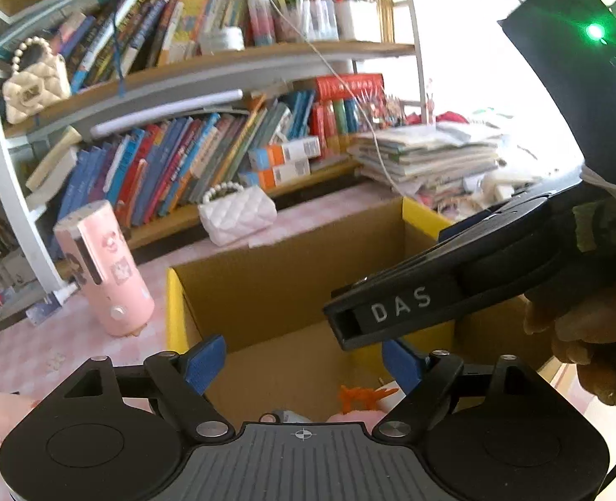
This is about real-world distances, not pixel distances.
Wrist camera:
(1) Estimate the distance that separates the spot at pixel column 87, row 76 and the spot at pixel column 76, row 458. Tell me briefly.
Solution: Looks like 61.4 cm.
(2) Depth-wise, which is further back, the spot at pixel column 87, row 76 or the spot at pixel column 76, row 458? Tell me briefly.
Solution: I think the spot at pixel column 87, row 76.
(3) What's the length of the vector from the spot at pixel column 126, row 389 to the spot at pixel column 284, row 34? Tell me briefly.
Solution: I'd say 65.9 cm.
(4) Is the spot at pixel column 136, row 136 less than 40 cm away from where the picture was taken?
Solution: no
